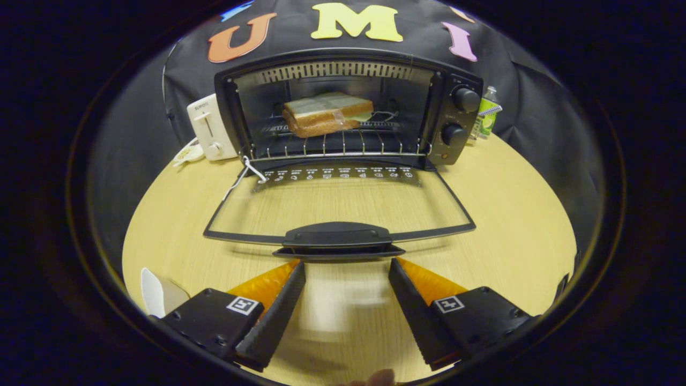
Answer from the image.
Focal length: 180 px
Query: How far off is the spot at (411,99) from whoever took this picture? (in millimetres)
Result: 204mm
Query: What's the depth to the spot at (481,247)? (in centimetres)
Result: 15.8cm
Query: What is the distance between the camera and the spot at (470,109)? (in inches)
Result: 5.7in
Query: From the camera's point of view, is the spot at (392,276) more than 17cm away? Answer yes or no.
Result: No
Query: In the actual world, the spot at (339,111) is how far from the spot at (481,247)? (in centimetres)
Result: 25.0cm
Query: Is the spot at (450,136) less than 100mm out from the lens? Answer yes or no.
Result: No
